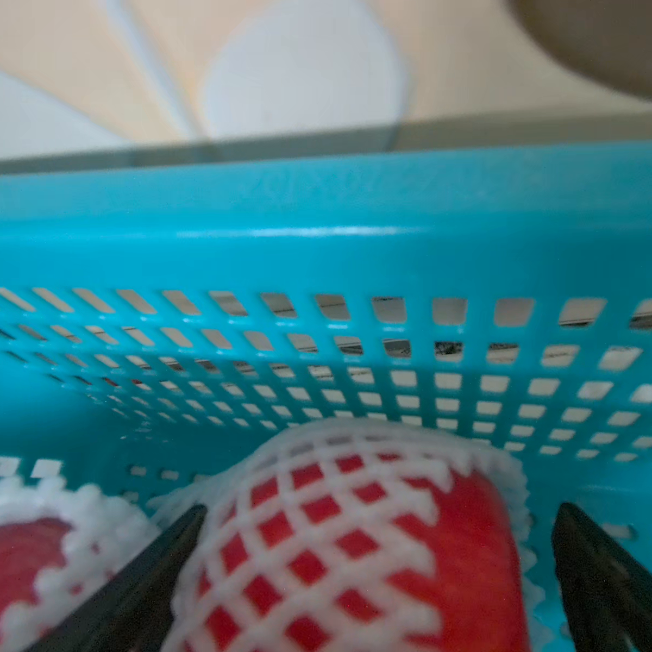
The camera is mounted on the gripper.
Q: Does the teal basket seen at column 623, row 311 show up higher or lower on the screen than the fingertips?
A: The teal basket seen at column 623, row 311 is higher in the image.
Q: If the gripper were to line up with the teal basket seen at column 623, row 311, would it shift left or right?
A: That's right.
